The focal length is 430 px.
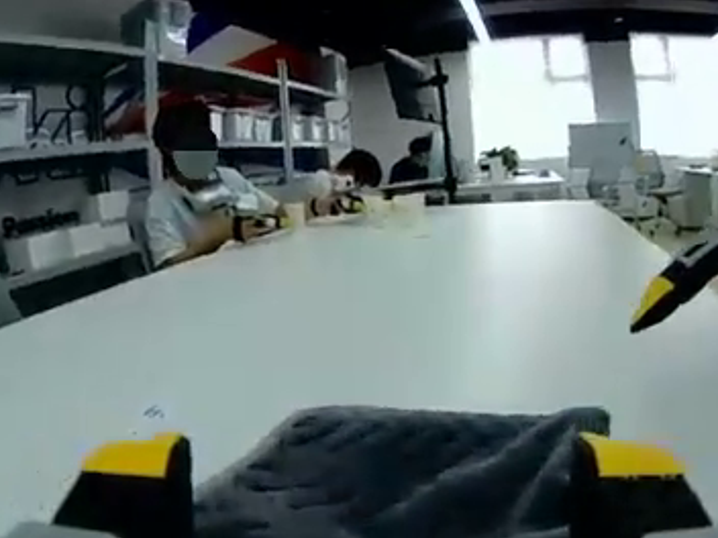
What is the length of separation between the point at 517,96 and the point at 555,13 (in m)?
1.325

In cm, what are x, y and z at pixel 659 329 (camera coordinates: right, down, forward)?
(32.6, 7.1, 38.2)

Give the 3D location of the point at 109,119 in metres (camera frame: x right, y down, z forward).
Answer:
(-1.983, -1.121, 2.795)

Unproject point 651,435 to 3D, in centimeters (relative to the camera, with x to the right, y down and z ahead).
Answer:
(19.9, 12.0, 23.1)

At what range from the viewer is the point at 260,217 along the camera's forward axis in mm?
1426

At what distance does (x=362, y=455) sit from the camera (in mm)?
194

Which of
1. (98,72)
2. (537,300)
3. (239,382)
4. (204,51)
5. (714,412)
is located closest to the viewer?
(714,412)

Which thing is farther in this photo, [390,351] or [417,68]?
[417,68]

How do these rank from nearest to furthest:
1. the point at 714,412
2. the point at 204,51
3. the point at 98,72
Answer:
the point at 714,412 < the point at 98,72 < the point at 204,51

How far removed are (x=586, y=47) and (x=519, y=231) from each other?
5424mm

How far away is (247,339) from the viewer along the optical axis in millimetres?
529

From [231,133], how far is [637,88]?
5.151 metres

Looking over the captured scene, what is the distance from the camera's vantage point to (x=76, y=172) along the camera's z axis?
255.9cm

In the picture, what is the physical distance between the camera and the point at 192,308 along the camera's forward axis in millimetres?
692

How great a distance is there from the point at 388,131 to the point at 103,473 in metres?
5.780

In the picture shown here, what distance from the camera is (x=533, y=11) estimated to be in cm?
432.7

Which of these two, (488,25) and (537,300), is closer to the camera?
(537,300)

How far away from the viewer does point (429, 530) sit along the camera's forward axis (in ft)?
0.479

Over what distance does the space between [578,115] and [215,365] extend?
5.928 meters

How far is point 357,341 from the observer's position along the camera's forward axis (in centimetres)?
48.7

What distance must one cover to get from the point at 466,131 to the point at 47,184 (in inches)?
200.97

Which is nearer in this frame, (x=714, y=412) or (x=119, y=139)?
(x=714, y=412)

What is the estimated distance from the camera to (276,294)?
725 mm
